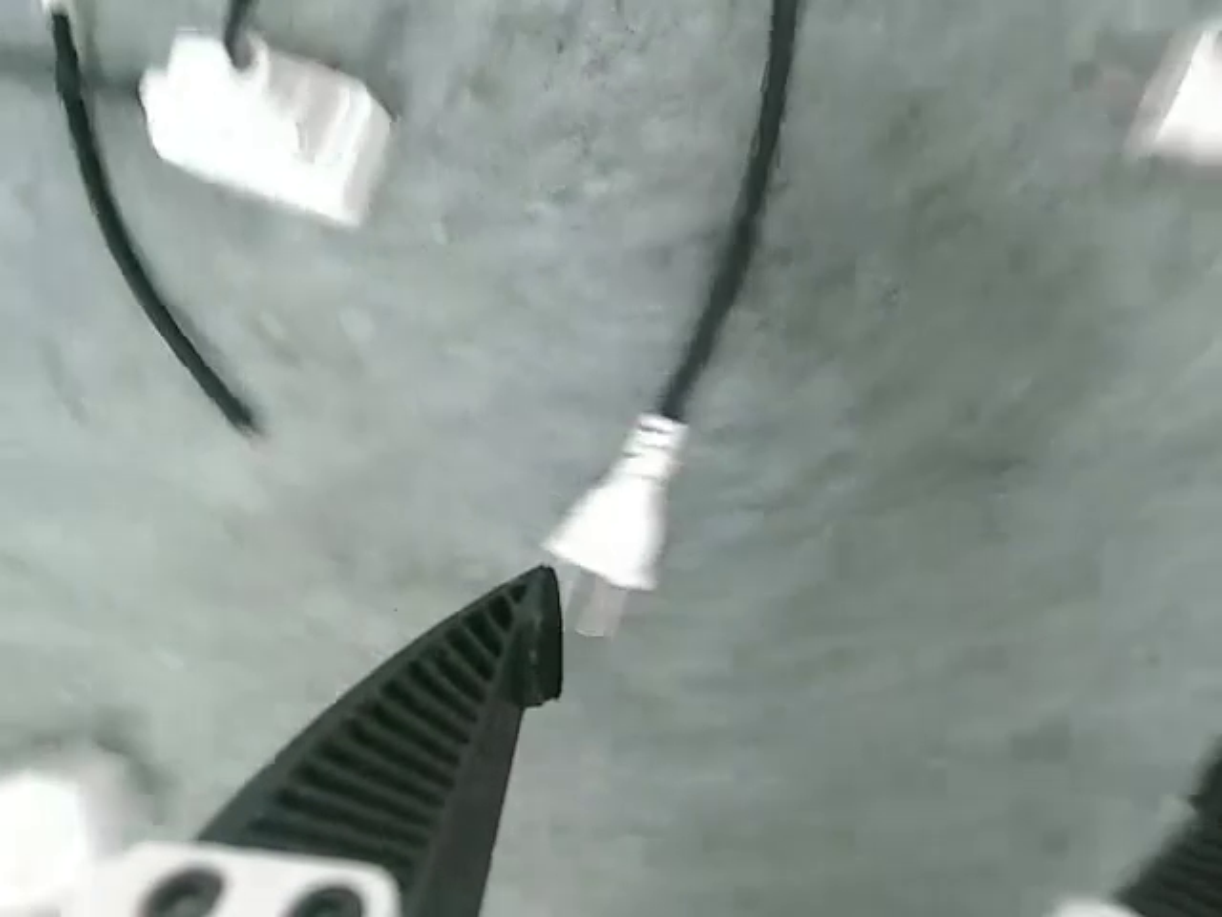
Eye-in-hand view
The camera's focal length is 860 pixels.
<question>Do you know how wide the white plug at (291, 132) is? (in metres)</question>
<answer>0.034</answer>
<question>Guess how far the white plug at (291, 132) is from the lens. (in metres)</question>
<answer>0.194</answer>
